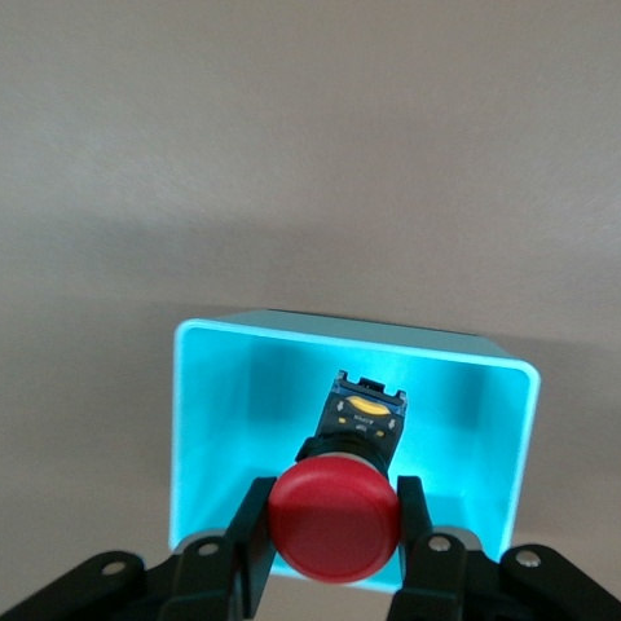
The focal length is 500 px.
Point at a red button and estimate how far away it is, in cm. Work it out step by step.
Position in the image: (331, 507)
Endpoints: (269, 519), (399, 519)
Apparent size = 399 - 269 = 130 px
True size ~ 3.6 cm
Distance from the camera = focal length * true size / apparent size = 500 * 3.6 / 130 = 13.8 cm
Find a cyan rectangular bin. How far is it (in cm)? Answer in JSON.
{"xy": [254, 371], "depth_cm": 27.1}
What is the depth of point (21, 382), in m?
0.285
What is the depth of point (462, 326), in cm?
25.8
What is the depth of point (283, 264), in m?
0.259
